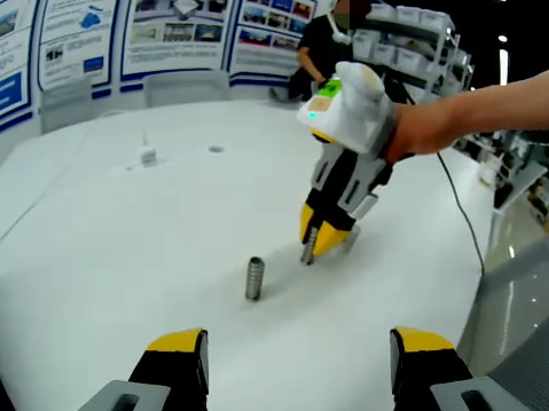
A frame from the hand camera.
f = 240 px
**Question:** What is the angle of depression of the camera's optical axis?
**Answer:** Approx. 34 deg

